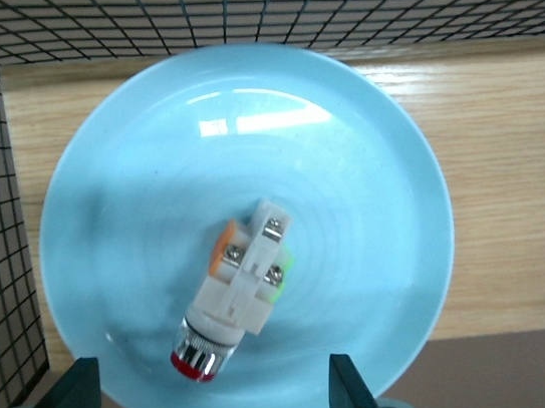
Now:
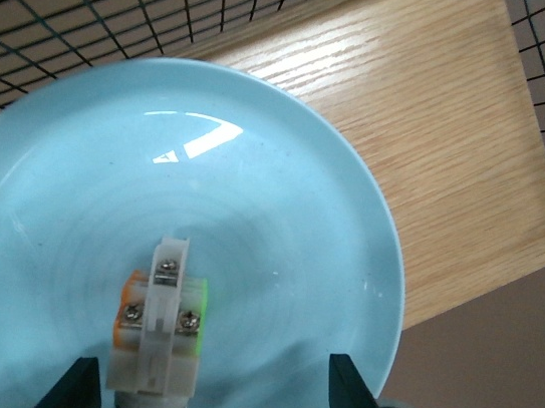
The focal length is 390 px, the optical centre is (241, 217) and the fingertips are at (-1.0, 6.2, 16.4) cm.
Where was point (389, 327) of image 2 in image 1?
[417, 334]
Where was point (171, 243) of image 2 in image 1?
[275, 206]
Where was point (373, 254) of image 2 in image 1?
[424, 268]
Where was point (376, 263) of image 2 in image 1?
[423, 277]
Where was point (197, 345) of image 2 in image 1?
[274, 295]
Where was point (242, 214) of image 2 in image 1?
[328, 200]
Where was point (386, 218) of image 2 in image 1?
[448, 242]
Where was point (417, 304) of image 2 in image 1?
[440, 323]
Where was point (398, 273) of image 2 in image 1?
[441, 291]
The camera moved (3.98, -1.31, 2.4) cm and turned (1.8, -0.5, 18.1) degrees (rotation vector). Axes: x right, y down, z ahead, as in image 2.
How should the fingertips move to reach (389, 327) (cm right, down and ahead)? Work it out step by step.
In image 1: (417, 334)
Lens distortion: small
With the camera's turn undone = (417, 334) rotated by (-1.8, 0.5, -18.1) degrees = (452, 286)
Disparity in x = 452 − 389 = 63 px
Pixels from centre = 452 − 241 = 211 px
Depth = (focal length × move right − pixels from centre × move ahead) / disparity = (390 × 3.98 − 211 × 2.4) / 63 = (1552.2 − 506.4) / 63 = 1045.8 / 63 = 16.6 cm
Right of the camera = (x − centre x) × depth / focal length = (389 − 241) × 16.6 / 390 = 6.3 cm
Down from the camera = (y − centre y) × depth / focal length = (327 − 217) × 16.6 / 390 = 4.7 cm
From the fingertips = (right, down, depth) − fingertips = (6.3, 4.7, 16.6) − (-1.0, 6.2, 16.4) = (7.3, -1.5, 0.2) cm
Is that point where the fingertips would close? no
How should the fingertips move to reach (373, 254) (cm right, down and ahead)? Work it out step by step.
In image 1: (424, 268)
Lens distortion: small
With the camera's turn undone = (424, 268) rotated by (-1.8, 0.5, -18.1) degrees = (437, 220)
Disparity in x = 437 − 373 = 64 px
Pixels from centre = 437 − 241 = 196 px
Depth = (focal length × move right − pixels from centre × move ahead) / disparity = (390 × 3.98 − 196 × 2.4) / 64 = (1552.2 − 470.4) / 64 = 1081.8 / 64 = 16.9 cm
Right of the camera = (x − centre x) × depth / focal length = (373 − 241) × 16.9 / 390 = 5.7 cm
Down from the camera = (y − centre y) × depth / focal length = (254 − 217) × 16.9 / 390 = 1.6 cm
From the fingertips = (right, down, depth) − fingertips = (5.7, 1.6, 16.9) − (-1.0, 6.2, 16.4) = (6.7, -4.6, 0.5) cm
Is that point where the fingertips would close? no
